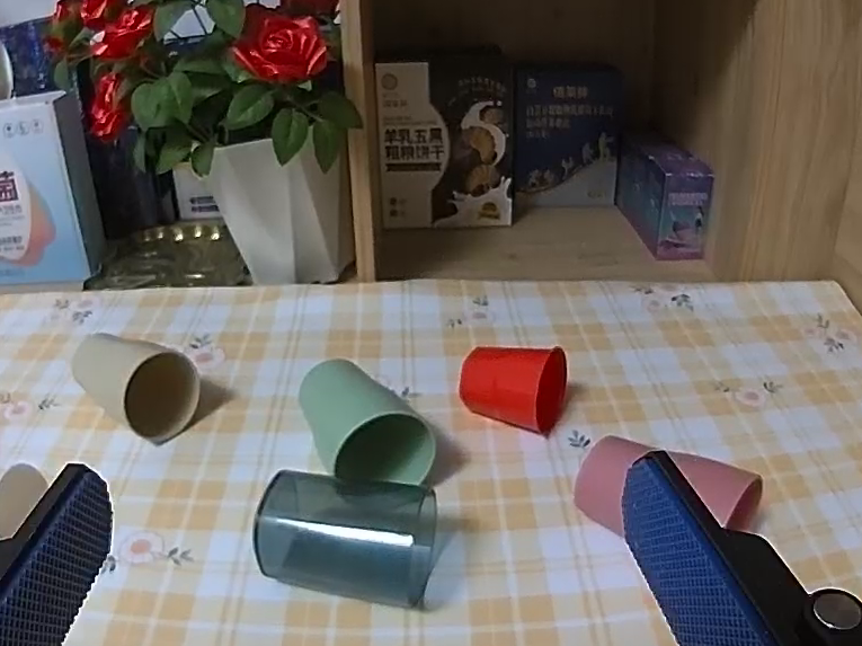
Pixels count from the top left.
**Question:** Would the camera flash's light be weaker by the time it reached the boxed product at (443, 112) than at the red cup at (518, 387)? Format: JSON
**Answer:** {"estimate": "yes"}

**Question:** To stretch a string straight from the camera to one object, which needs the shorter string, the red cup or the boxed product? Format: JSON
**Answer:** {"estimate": "the red cup"}

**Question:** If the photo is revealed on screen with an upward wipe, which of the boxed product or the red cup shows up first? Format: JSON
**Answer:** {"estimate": "the red cup"}

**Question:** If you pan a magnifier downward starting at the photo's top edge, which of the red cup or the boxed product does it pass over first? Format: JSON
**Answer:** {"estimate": "the boxed product"}

